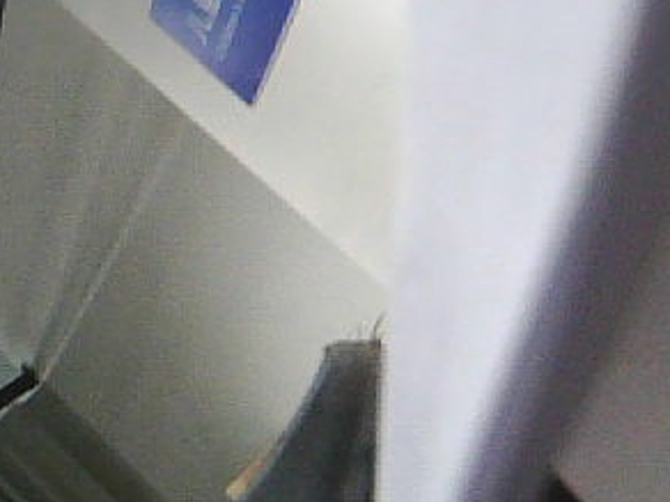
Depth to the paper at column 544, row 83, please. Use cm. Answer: 8 centimeters from the camera.
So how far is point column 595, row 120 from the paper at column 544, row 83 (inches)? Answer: About 2 inches, straight-line.
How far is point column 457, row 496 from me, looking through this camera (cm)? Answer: About 6 centimeters.
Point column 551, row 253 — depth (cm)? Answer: Its depth is about 13 centimeters.
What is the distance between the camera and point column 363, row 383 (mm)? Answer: It's roughly 104 millimeters from the lens.
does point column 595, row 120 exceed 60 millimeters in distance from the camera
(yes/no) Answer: yes
